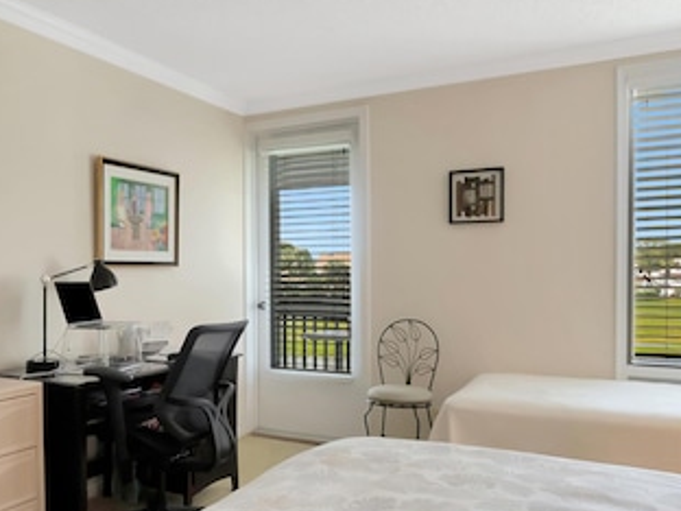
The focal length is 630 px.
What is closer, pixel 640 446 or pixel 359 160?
pixel 640 446

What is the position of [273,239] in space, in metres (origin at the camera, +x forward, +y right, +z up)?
(4.90, -0.54, 0.12)

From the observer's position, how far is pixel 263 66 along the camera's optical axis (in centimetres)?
405

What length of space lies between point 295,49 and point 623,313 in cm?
244

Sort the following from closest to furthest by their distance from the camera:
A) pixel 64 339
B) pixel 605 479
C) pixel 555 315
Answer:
pixel 605 479, pixel 64 339, pixel 555 315

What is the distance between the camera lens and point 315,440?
4663 millimetres

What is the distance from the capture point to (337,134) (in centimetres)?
465

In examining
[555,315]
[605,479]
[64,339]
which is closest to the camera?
[605,479]

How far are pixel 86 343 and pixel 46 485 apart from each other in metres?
0.90

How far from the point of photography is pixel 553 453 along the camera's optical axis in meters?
2.97

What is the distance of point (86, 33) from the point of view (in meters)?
3.31

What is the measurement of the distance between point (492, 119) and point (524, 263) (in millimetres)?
942

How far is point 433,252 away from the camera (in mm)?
4349

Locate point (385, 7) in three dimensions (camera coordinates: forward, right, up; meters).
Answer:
(3.23, 0.20, 1.22)

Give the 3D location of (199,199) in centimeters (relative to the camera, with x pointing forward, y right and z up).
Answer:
(431, -99, 38)

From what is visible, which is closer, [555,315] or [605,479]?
[605,479]

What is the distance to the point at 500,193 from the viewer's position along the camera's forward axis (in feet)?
13.7

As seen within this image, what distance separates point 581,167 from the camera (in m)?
4.01

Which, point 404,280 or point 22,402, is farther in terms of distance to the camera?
point 404,280

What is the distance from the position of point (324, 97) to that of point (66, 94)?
6.39 ft

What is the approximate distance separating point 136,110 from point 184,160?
20.6 inches

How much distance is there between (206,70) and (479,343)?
8.19 feet

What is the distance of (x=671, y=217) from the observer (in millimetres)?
3891
